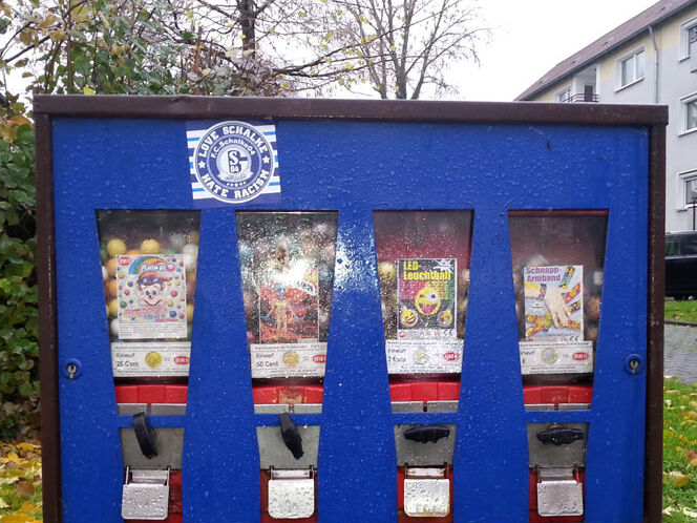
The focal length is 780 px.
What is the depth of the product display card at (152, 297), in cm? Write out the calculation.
Endpoints: (152, 254), (152, 340)
Actual size ≈ 15.6 cm
Apparent size = 340 − 254 = 86 px
Distance from the camera = focal length × actual size ÷ apparent size = 780 × 15.6 ÷ 86 = 141.5 cm
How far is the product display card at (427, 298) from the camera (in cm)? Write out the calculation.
Endpoints: (427, 258), (427, 339)
Actual size ≈ 14.8 cm
Apparent size = 339 − 258 = 81 px
Distance from the camera = focal length × actual size ÷ apparent size = 780 × 14.8 ÷ 81 = 142.5 cm
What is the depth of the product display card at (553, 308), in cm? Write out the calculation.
Endpoints: (553, 265), (553, 342)
Actual size ≈ 14.3 cm
Apparent size = 342 − 265 = 77 px
Distance from the camera = focal length × actual size ÷ apparent size = 780 × 14.3 ÷ 77 = 144.9 cm
